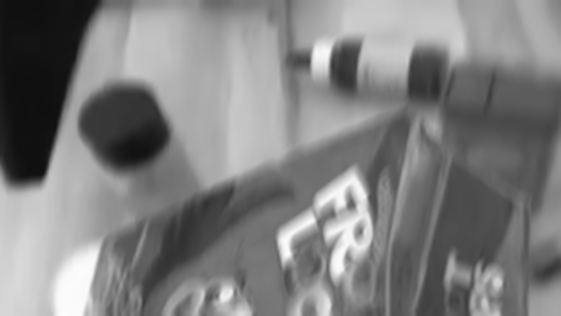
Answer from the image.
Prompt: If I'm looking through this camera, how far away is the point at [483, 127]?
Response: Depth: 342 millimeters.

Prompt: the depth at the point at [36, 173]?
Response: It's 184 millimeters away.

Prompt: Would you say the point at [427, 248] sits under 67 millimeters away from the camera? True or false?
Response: false

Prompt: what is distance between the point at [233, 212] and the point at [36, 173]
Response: My estimate is 65 millimeters.

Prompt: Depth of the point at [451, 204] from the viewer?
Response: 128 millimeters from the camera.

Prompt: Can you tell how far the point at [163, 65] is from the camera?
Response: The depth is 544 millimeters.

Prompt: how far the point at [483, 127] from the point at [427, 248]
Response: Estimated: 240 millimeters.

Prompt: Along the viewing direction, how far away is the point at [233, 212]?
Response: About 154 millimeters.

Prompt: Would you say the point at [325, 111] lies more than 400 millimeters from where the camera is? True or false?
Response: true

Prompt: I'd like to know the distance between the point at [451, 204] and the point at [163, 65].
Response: My estimate is 443 millimeters.

